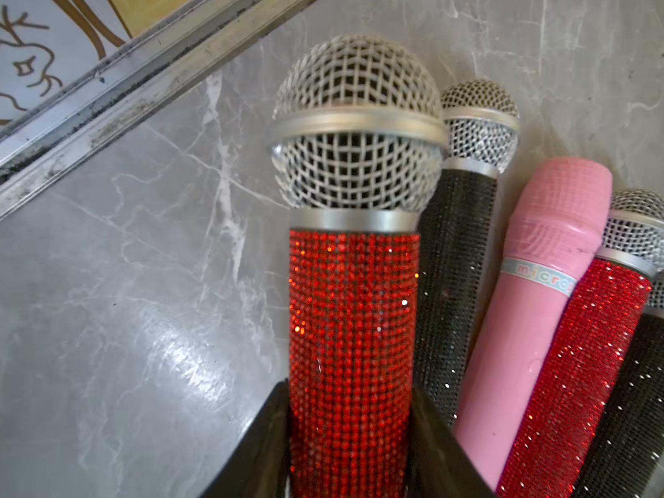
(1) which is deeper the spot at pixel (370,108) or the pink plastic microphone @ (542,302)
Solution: The pink plastic microphone @ (542,302) sits farther back.
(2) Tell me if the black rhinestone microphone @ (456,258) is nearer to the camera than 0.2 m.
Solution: Yep.
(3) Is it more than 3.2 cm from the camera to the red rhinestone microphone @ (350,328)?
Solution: Yep.
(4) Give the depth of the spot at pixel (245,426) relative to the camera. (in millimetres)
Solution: I'd estimate 156 mm.
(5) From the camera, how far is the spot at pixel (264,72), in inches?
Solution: The camera is 6.0 in from the spot at pixel (264,72).
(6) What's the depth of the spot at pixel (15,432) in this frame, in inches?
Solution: Maybe 5.5 in.
